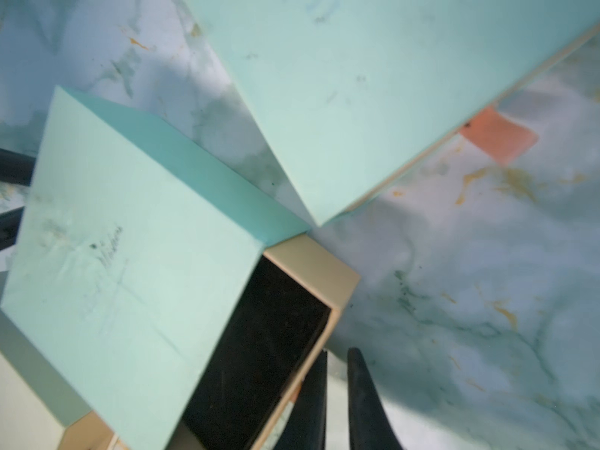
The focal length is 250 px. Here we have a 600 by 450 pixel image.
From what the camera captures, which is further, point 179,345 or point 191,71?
point 191,71

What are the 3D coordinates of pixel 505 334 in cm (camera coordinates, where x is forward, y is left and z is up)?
(7.9, -7.1, -3.5)

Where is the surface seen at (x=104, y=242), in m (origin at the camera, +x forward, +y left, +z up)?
(0.098, 0.068, -0.006)

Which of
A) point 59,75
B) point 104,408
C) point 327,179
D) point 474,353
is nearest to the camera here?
point 327,179

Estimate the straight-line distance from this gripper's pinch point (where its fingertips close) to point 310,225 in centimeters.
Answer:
5.0

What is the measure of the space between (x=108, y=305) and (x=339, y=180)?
0.312 feet

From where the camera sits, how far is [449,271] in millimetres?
84

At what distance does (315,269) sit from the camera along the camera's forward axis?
0.084 m

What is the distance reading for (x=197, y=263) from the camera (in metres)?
0.084

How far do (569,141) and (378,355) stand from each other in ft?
0.306

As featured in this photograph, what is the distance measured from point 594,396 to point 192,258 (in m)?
0.136

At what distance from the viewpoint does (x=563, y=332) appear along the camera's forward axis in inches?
2.86

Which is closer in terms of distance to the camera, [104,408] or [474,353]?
[474,353]

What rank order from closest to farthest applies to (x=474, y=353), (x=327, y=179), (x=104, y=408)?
(x=327, y=179), (x=474, y=353), (x=104, y=408)

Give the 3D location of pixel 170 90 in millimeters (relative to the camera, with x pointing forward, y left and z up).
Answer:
(123, 58, 58)

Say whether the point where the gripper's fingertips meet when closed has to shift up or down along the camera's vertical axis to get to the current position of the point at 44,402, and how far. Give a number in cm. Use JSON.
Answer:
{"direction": "down", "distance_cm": 2.0}

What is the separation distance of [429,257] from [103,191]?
4.61 inches

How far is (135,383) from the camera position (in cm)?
9.9

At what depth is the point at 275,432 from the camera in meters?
0.062

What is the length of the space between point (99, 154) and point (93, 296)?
48 millimetres

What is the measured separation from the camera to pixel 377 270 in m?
0.094

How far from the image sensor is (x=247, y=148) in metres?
0.111

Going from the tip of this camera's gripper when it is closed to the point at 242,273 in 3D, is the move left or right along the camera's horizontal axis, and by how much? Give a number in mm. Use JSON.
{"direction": "left", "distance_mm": 29}

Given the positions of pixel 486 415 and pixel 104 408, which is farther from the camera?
pixel 104 408

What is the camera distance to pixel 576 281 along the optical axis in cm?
7.0

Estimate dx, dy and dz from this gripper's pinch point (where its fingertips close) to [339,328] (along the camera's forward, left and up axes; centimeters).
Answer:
(0.6, -0.4, 1.0)

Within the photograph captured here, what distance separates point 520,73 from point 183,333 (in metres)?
0.112
